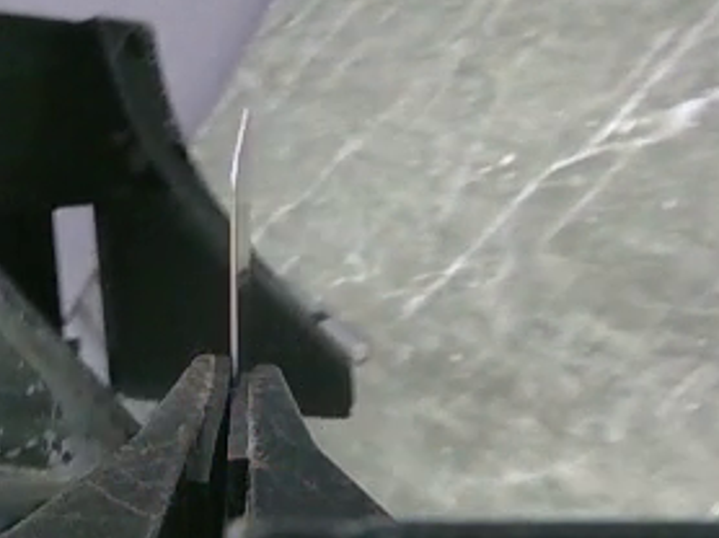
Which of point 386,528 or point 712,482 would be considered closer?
point 386,528

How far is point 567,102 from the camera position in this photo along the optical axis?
496 millimetres

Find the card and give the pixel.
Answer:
(241, 226)

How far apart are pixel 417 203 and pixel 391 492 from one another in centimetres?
15.6

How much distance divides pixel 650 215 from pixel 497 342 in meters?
0.089

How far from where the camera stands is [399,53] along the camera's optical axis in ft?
2.009

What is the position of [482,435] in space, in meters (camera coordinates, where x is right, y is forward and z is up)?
(0.054, 0.460, -0.074)

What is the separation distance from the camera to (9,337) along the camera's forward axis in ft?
0.585

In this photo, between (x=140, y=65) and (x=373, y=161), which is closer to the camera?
(x=140, y=65)

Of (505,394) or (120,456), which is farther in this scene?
(505,394)

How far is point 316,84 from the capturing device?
668mm

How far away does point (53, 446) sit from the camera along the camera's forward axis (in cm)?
17.6

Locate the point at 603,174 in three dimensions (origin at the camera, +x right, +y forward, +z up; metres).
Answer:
(0.108, 0.463, 0.042)

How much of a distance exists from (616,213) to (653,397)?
0.087 m

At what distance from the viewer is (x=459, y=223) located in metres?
0.519

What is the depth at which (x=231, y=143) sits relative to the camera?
0.725m

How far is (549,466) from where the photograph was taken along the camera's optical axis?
429 mm

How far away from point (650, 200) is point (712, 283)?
0.051 metres
